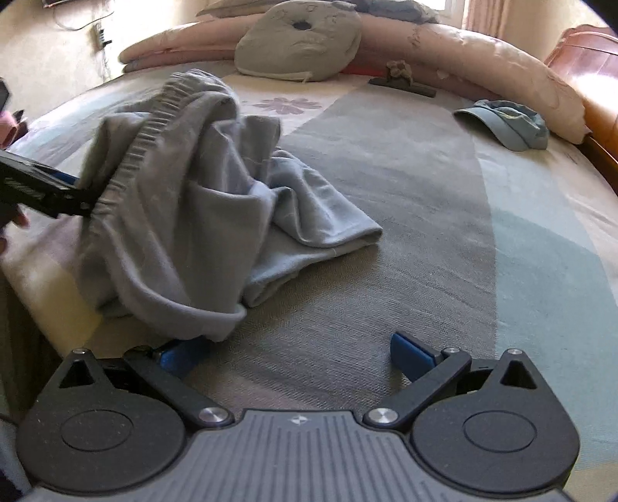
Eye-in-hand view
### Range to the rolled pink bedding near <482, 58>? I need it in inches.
19.8 in

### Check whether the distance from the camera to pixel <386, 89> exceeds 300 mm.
Yes

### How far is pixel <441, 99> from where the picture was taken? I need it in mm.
532 mm

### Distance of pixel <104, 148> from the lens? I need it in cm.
14.1 cm

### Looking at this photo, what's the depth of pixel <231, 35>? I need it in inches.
28.8 in

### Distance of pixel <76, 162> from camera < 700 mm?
Yes

